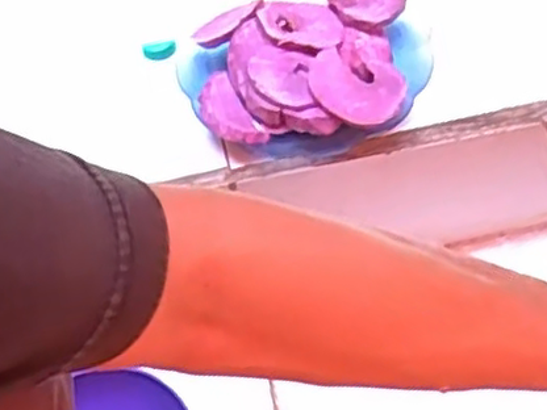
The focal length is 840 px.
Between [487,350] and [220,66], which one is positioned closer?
[487,350]

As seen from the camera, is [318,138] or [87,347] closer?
[87,347]

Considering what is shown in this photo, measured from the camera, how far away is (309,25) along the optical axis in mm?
618

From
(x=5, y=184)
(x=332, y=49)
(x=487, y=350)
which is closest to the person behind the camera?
(x=5, y=184)

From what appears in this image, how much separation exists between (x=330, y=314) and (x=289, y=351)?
2.2 cm

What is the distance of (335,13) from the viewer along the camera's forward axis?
0.63 metres

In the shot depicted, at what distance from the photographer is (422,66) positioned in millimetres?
607

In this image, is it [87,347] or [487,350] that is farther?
[487,350]

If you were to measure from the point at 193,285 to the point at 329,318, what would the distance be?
56 mm

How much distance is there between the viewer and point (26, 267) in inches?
8.96

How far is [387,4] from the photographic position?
625 millimetres

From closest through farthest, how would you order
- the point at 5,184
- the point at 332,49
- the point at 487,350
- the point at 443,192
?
1. the point at 5,184
2. the point at 487,350
3. the point at 332,49
4. the point at 443,192

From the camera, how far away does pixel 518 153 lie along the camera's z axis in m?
0.67

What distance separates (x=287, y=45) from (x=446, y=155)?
0.500ft

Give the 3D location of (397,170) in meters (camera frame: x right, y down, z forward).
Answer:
(0.096, -0.027, 0.651)

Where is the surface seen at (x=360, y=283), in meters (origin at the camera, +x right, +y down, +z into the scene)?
(0.031, 0.028, 0.297)

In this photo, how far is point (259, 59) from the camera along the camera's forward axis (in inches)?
23.56

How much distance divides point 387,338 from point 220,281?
0.07 meters

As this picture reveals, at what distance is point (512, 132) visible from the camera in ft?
2.09

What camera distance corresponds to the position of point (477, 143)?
645 millimetres

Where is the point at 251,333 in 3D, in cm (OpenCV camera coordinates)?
(-0.8, 4.6, 29.7)

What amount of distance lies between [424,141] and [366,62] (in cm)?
7.4

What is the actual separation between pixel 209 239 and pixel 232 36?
1.199 ft
